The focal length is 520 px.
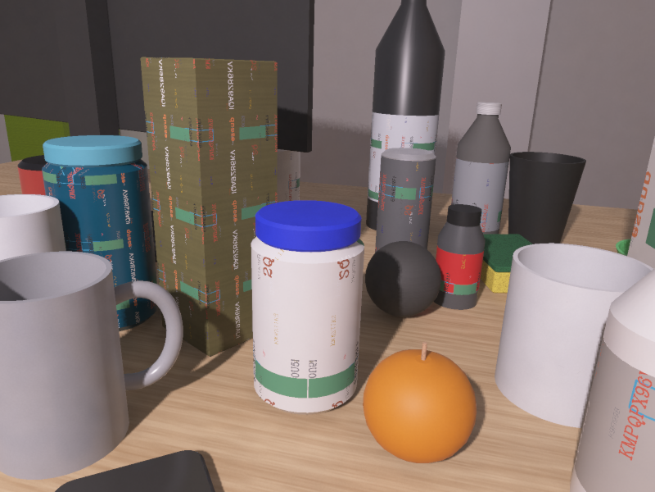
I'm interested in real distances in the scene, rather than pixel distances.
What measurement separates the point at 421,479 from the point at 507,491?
4.5 centimetres

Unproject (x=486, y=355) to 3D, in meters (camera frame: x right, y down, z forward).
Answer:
(0.124, 0.085, 0.404)

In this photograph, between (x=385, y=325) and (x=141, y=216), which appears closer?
(x=141, y=216)

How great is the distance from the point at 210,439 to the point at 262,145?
20.1 centimetres

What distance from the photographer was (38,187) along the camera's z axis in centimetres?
45.2

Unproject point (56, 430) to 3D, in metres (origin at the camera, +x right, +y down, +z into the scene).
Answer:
(-0.139, 0.094, 0.266)

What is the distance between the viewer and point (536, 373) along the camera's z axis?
327 mm

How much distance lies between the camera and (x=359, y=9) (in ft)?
8.51

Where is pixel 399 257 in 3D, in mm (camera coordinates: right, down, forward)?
(61, 10, 434)

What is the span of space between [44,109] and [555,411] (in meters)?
0.66

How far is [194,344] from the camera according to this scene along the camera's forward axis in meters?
0.40

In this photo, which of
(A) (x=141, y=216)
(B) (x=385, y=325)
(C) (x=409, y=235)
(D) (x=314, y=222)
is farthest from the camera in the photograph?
(C) (x=409, y=235)

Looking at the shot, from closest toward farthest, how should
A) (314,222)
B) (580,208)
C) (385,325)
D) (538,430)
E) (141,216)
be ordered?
(314,222) → (538,430) → (141,216) → (385,325) → (580,208)

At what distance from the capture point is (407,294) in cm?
42.9

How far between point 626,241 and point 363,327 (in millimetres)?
353

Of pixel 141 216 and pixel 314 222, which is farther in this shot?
pixel 141 216

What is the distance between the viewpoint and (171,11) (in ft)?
1.67

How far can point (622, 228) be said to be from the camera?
75.7 cm

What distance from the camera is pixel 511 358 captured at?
34.4 cm

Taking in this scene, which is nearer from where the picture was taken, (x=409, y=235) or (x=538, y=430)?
(x=538, y=430)

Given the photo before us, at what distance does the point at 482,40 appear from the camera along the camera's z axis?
229.6 centimetres

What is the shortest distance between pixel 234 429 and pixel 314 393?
0.05 metres

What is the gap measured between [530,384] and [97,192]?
327 millimetres
